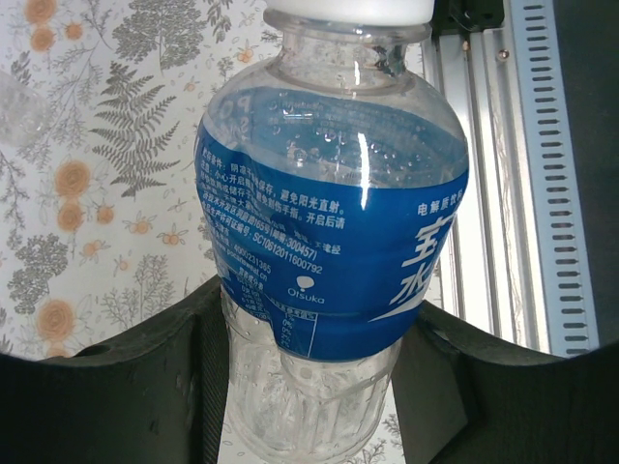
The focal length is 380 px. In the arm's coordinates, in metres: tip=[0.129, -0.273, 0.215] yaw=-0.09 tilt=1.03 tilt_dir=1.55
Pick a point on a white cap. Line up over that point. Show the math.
White cap: at (381, 18)
Spot straight below the gripper: (309, 280)
Error right in the image ≈ 0.025 m
Error up in the image ≈ 0.038 m
Image right, in the arm's axes = (cos(yaw), sin(yaw)) = (cos(-0.09), sin(-0.09)) = (0.996, -0.090)
Image up, in the arm's axes = (-sin(yaw), cos(yaw)) = (0.090, 0.996)
Move = error right * image right + error up * image up = 0.025 * (0.996, -0.090) + 0.038 * (0.090, 0.996) = (0.028, 0.036) m
Goal = tip + move = (0.129, -0.273) + (0.028, 0.036) = (0.157, -0.237) m
Length of the move = sqrt(0.028^2 + 0.036^2) = 0.046 m
Lined up before the move (within 0.02 m)? 0.046 >= 0.02, so no
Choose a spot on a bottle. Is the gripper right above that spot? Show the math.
Bottle: at (332, 159)
Spot straight below the gripper: (309, 280)
Error right in the image ≈ 0.015 m
Error up in the image ≈ 0.018 m
Image right, in the arm's axes = (cos(yaw), sin(yaw)) = (cos(-0.09), sin(-0.09)) = (0.996, -0.090)
Image up, in the arm's axes = (-sin(yaw), cos(yaw)) = (0.090, 0.996)
Move = error right * image right + error up * image up = 0.015 * (0.996, -0.090) + 0.018 * (0.090, 0.996) = (0.017, 0.017) m
Goal = tip + move = (0.129, -0.273) + (0.017, 0.017) = (0.146, -0.256) m
Length of the move = sqrt(0.017^2 + 0.017^2) = 0.024 m
Lined up (within 0.02 m)? 0.024 >= 0.02, so no
